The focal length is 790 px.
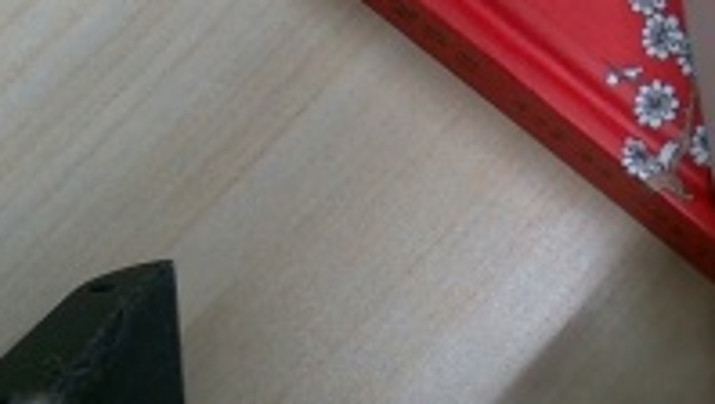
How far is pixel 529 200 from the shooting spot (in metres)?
0.119

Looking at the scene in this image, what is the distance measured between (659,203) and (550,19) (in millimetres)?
31

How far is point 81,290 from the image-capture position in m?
0.082

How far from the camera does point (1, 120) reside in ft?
0.368

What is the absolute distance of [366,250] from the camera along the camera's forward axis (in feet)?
0.376

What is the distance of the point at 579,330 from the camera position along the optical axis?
116 millimetres

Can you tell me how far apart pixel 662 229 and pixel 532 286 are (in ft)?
0.072

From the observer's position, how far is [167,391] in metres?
0.086

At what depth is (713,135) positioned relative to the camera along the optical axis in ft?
0.368

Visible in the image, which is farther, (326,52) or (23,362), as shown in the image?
(326,52)

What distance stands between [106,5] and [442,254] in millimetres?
61

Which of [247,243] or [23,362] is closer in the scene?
[23,362]

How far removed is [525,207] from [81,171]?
0.212 feet

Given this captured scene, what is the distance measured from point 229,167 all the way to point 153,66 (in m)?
0.018

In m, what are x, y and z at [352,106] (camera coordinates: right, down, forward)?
(-0.001, -0.014, 0.119)

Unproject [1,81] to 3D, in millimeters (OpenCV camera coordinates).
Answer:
(-50, -17, 114)

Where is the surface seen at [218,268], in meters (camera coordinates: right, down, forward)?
(-0.019, 0.010, 0.111)

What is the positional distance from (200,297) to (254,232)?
0.012 metres

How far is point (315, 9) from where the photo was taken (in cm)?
12.2

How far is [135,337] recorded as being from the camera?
7.8cm
